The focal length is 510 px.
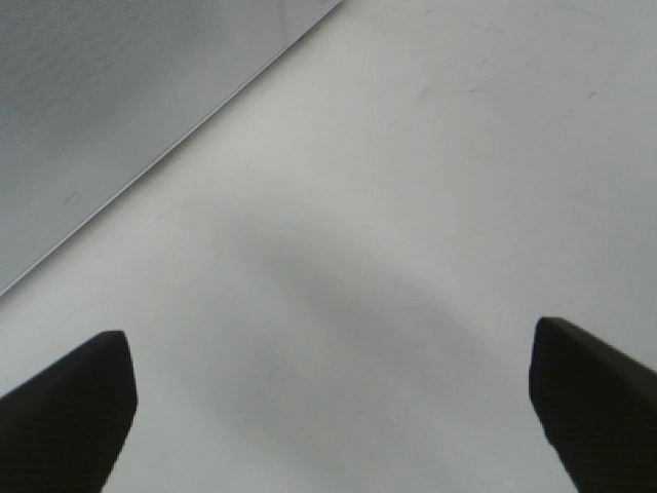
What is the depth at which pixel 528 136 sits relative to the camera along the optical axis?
0.333 metres

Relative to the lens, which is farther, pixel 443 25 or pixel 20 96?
pixel 443 25

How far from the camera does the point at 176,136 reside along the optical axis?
12.44 inches

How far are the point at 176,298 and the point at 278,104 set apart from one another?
0.146 metres

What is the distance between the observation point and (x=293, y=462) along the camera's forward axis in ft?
0.873

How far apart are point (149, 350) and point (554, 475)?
22.6 cm

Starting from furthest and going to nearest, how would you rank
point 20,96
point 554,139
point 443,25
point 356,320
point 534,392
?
point 443,25, point 554,139, point 356,320, point 20,96, point 534,392

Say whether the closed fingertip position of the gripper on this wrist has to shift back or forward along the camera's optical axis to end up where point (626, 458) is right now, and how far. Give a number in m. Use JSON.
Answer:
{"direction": "back", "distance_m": 0.034}

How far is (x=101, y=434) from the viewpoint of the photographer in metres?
0.105

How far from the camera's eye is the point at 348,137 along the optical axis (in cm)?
33.6

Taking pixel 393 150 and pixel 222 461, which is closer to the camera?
pixel 222 461

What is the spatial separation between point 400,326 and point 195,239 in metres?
0.134

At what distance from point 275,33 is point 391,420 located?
10.01 inches

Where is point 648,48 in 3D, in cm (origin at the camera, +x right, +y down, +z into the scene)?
(22.4, -12.2, 35.7)

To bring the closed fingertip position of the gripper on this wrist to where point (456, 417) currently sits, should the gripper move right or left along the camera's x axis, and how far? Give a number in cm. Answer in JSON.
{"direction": "right", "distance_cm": 6.9}

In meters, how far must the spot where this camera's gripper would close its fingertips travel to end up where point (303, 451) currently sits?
0.172

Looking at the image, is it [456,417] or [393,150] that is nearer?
[456,417]

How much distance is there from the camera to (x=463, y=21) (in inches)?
14.56

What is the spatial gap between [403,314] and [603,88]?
8.20 inches

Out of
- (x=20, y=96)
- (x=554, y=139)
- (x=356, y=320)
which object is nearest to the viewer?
(x=20, y=96)

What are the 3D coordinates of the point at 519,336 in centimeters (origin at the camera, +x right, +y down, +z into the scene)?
(10.8, 6.3, 28.6)

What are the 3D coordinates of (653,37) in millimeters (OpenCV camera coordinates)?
(230, -132, 360)

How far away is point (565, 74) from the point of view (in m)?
0.350

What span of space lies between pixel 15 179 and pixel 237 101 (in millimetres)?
154

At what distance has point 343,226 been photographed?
31.3 cm

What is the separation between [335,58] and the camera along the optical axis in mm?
360

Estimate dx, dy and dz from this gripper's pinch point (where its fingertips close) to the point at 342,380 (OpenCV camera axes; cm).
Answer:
(0.9, 5.4, 15.9)
